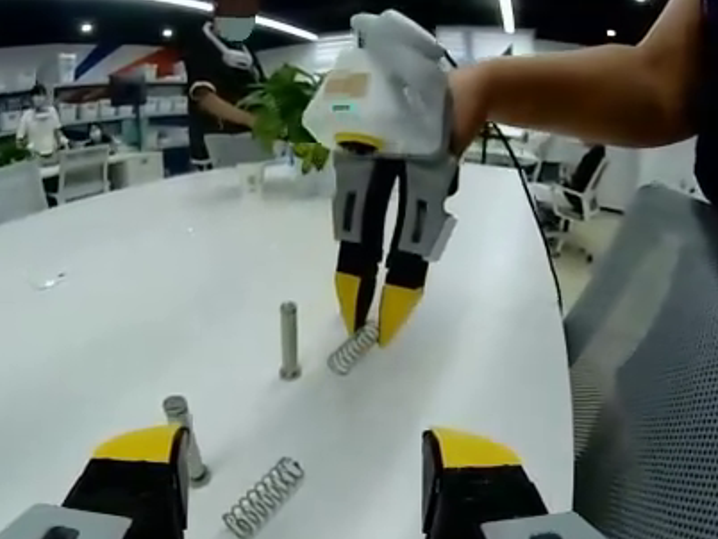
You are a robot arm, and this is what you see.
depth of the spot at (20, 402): 18.5 cm
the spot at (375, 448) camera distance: 20.9 cm
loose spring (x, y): (263, 497)
